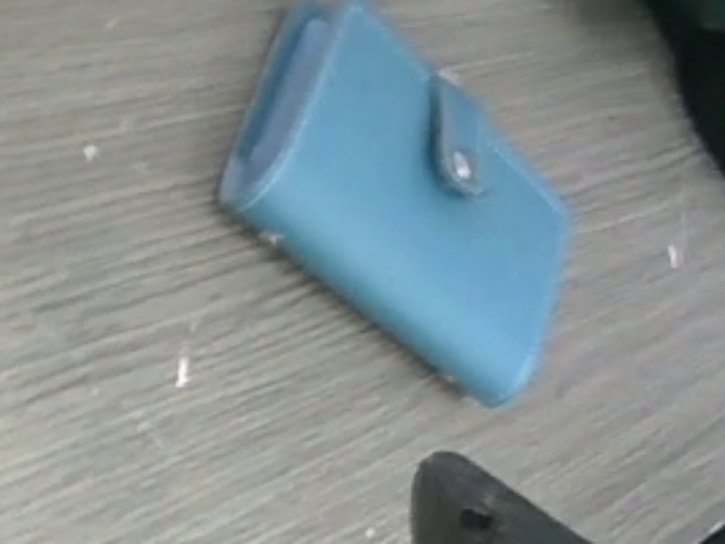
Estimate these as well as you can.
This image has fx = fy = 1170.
Input: Judging by depth only, is the point at (631, 453) nearer to the viewer than the point at (206, 542)? True or false?
Output: False
Input: What's the distance to the point at (658, 104) from the camera position?
Output: 45.8cm
Input: Compute the depth of the point at (120, 52) in camera coordinates.
Output: 28.7cm
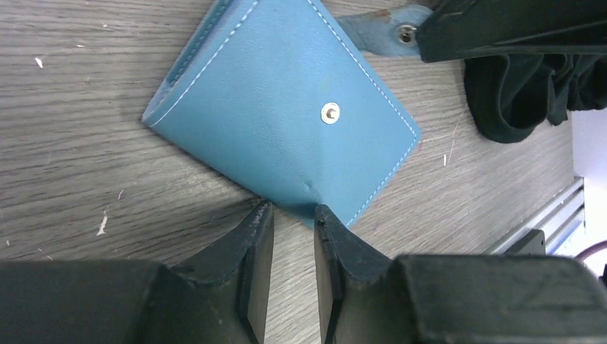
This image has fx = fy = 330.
Input: Judging by depth only, is the point at (576, 231) nearer to the viewer than the point at (43, 225)? True or false?
Output: False
Input: What's the distance to the point at (376, 237) from the camera position?
Output: 20.8cm
Input: Compute the depth of the point at (411, 192) in camera coordinates.
Output: 23.1cm
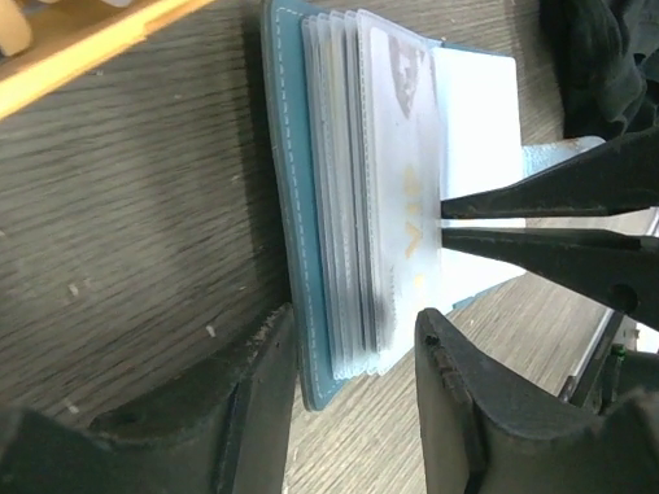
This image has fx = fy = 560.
Input: Judging by depth only, is the point at (485, 358) nearer to the viewer than the point at (348, 92)? True or false?
Output: True
Input: What's the distance to the point at (314, 477) from the camera position?
Output: 16.6cm
Input: Compute the depth of the point at (484, 288) in camera coordinates.
Output: 23.1cm
